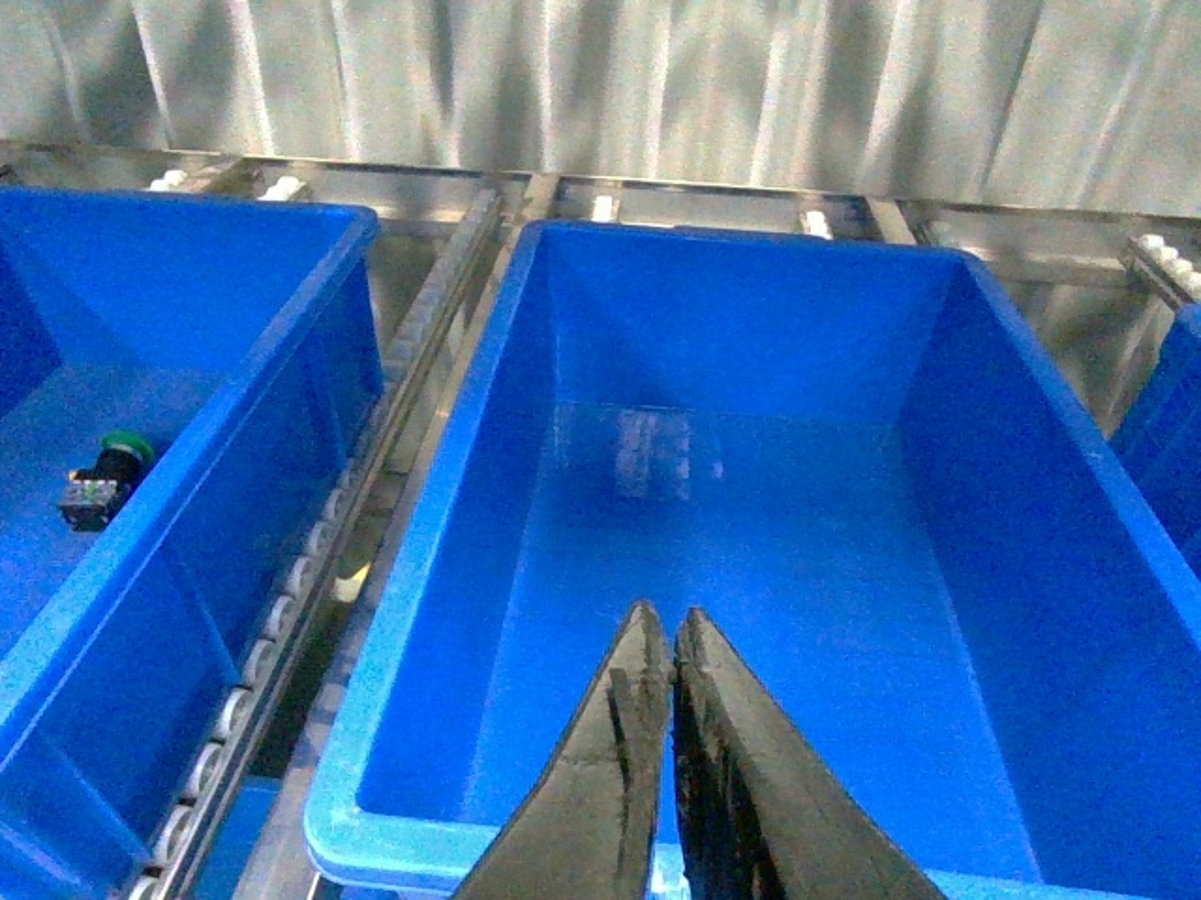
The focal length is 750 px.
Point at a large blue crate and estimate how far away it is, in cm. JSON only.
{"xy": [423, 600], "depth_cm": 32.2}
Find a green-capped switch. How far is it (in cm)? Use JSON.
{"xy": [104, 477], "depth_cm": 55.3}
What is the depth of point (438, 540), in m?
0.349
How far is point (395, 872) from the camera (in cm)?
22.5
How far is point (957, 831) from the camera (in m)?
0.410
